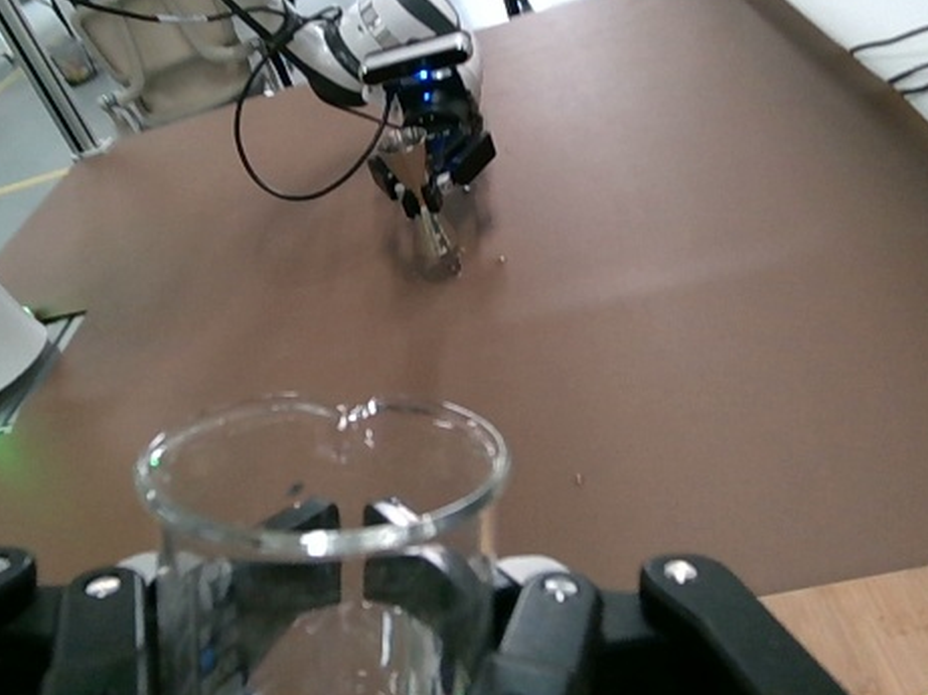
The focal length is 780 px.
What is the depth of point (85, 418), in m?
0.759
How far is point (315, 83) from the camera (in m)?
0.866
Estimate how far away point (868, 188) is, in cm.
67.3
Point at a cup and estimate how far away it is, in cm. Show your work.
Location: (329, 559)
Endpoints: (160, 554), (494, 554)
Size in the image = 494 - 160 = 334 px
True size ≈ 4.8 cm
Depth = focal length * true size / size in the image = 780 * 4.8 / 334 = 11.2 cm
